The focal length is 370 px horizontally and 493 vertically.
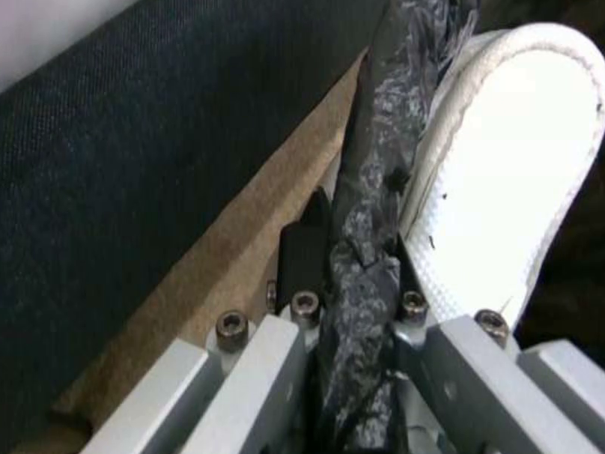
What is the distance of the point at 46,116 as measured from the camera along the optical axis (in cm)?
10.9

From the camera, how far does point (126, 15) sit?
4.75 inches

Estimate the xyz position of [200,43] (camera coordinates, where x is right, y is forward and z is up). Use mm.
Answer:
(-40, 140, 53)

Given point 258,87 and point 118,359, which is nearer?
point 258,87

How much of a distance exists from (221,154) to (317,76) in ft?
0.30

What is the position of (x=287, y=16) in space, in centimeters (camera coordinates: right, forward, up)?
(-0.7, 18.1, 7.8)

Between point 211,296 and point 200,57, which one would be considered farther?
point 211,296

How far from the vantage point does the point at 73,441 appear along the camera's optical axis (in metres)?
0.33

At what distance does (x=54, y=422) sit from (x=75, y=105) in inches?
11.45

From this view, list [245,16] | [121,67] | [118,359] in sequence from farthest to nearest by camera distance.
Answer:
[118,359] → [245,16] → [121,67]

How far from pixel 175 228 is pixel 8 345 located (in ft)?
0.26

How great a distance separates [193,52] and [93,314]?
106mm

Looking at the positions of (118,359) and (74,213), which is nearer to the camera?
(74,213)

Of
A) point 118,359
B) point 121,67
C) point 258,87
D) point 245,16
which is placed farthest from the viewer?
point 118,359

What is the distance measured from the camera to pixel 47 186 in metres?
0.12

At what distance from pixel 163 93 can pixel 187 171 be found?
0.144ft

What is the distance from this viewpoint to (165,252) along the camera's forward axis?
0.20 metres

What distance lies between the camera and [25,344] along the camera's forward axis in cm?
14.7

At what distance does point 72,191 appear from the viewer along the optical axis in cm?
12.6

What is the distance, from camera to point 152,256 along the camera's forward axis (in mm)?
191

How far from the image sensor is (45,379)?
0.17 m

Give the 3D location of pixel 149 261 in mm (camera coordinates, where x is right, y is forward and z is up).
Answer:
(-80, 191, -14)

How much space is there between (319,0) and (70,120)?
0.14 metres
